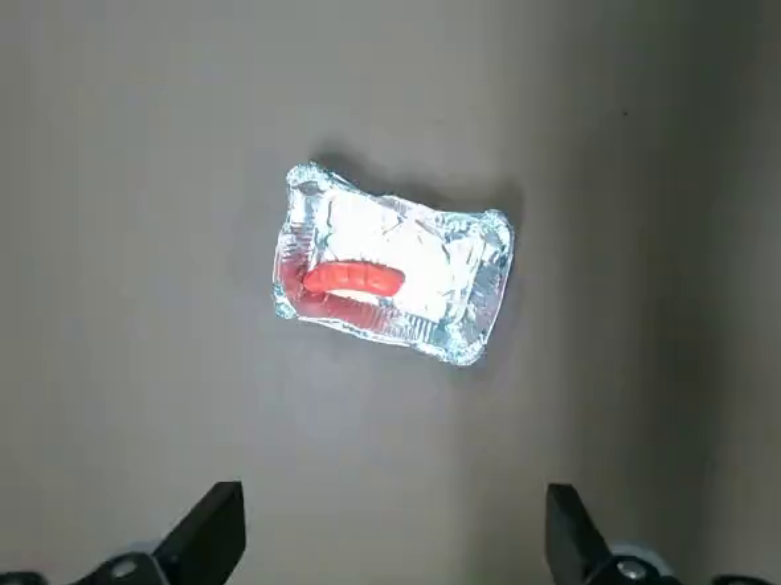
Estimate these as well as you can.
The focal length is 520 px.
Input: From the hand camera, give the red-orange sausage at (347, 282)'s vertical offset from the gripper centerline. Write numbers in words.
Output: Up: five centimetres
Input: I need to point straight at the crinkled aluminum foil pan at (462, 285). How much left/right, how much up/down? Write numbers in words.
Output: Right: four centimetres, up: four centimetres
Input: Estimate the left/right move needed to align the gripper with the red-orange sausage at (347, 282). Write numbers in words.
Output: Left: eight centimetres
